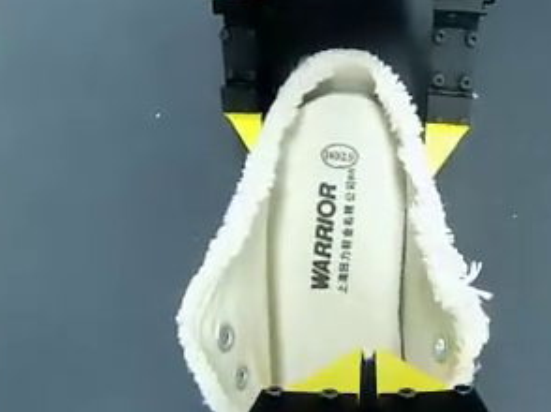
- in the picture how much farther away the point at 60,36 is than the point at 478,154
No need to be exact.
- It's 3 in deeper.
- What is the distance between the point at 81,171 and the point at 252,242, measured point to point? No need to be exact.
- Around 7 in.
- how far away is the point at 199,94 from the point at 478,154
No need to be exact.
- roughly 6 in
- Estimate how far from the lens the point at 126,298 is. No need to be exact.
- About 9 in.
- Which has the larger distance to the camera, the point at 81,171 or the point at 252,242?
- The point at 81,171 sits farther back.
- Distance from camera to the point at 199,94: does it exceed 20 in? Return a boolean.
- false
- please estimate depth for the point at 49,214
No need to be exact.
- Estimated at 10 in.
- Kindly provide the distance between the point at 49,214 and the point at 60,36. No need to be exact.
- About 5 in, straight-line.
